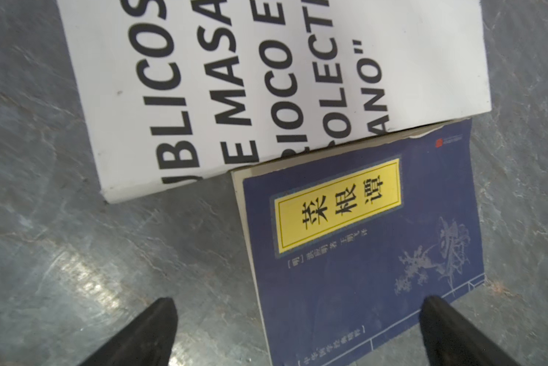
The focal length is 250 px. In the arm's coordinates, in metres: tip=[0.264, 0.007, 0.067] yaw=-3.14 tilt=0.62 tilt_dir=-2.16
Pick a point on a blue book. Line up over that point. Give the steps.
Blue book: at (355, 253)
Where the gripper would land: (262, 278)
Gap right in the picture ≈ 0.062 m
Gap up in the picture ≈ 0.005 m
Picture right, in the arm's axes = (cos(yaw), sin(yaw)) = (cos(-3.14), sin(-3.14)) = (-1.000, -0.002)
Picture up, in the arm's axes = (-sin(yaw), cos(yaw)) = (0.002, -1.000)
Move = gap right × picture right + gap up × picture up = 0.062 × (-1.000, -0.002) + 0.005 × (0.002, -1.000) = (-0.062, -0.005) m
Goal = tip + move = (0.264, 0.007) + (-0.062, -0.005) = (0.202, 0.002) m
Distance to move = √((-0.062)² + (-0.005)²) = 0.062 m
Lined up already (within 0.02 m)? 0.062 ≥ 0.02, so no
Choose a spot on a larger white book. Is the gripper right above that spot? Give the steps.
Larger white book: at (260, 61)
Where the gripper would land: (262, 278)
Gap right in the picture ≈ -0.008 m
Gap up in the picture ≈ 0.098 m
Picture right, in the arm's axes = (cos(yaw), sin(yaw)) = (cos(-3.14), sin(-3.14)) = (-1.000, -0.002)
Picture up, in the arm's axes = (-sin(yaw), cos(yaw)) = (0.002, -1.000)
Move = gap right × picture right + gap up × picture up = -0.008 × (-1.000, -0.002) + 0.098 × (0.002, -1.000) = (0.008, -0.098) m
Goal = tip + move = (0.264, 0.007) + (0.008, -0.098) = (0.272, -0.091) m
Distance to move = √(0.008² + (-0.098)²) = 0.098 m
Lined up (within 0.02 m)? 0.098 ≥ 0.02, so no
